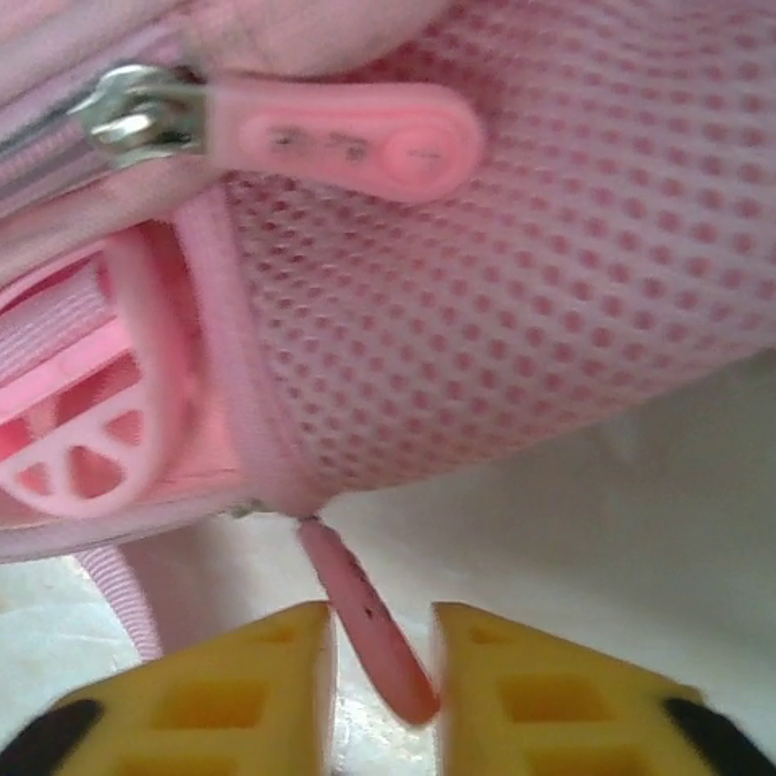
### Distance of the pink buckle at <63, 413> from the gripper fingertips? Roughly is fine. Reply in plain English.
That's about 0.05 m.

